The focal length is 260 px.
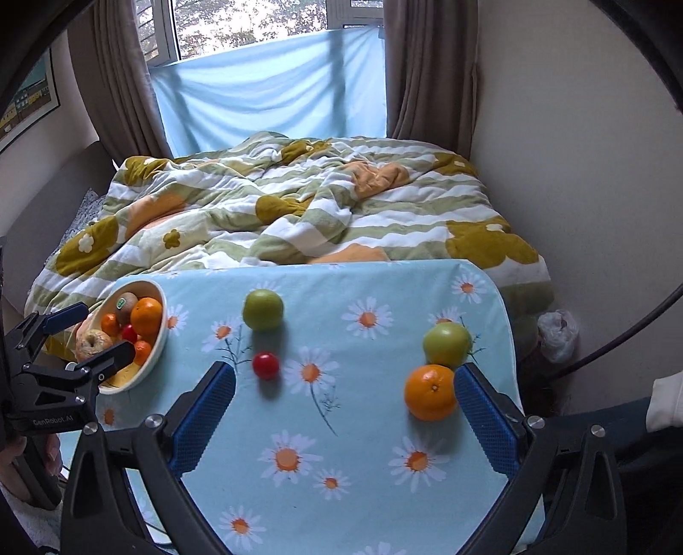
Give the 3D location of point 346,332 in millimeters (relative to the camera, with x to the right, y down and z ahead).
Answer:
(6, 49, 319)

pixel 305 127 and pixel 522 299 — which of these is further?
pixel 305 127

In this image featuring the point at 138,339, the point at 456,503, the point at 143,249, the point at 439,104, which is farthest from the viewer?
the point at 439,104

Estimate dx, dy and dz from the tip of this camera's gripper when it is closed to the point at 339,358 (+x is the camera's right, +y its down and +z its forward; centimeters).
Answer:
(-0.4, 4.1, 16.9)

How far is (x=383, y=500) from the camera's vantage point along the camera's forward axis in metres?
0.198

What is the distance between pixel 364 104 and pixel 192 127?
102.5 cm

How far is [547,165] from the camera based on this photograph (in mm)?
573

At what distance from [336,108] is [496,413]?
1532mm

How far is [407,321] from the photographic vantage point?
0.323 m

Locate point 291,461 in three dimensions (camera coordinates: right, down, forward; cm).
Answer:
(-5.2, 17.6, 22.8)

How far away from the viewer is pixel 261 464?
0.736 ft

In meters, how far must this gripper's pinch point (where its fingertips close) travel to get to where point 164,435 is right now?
0.091

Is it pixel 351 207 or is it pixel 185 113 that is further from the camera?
pixel 185 113

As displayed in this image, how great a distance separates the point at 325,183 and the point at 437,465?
2.513 feet

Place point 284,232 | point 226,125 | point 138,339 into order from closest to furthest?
1. point 138,339
2. point 284,232
3. point 226,125

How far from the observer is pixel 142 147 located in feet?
3.337

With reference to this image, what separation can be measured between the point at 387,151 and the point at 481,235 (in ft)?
2.211

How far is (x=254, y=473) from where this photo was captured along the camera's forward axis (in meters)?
0.218

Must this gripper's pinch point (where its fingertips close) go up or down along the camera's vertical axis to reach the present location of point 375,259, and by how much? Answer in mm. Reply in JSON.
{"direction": "up", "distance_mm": 109}

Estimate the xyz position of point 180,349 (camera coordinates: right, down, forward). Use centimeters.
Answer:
(-22.3, 8.0, 30.8)

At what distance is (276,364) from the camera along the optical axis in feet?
0.912

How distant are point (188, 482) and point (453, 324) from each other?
13.96 inches

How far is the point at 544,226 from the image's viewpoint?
662mm

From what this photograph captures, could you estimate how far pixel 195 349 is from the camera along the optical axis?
310 mm

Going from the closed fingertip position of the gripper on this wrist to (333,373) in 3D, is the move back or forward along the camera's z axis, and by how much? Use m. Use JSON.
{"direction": "forward", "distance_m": 0.158}

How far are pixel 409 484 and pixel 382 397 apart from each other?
104 millimetres

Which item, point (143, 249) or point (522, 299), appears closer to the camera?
point (522, 299)
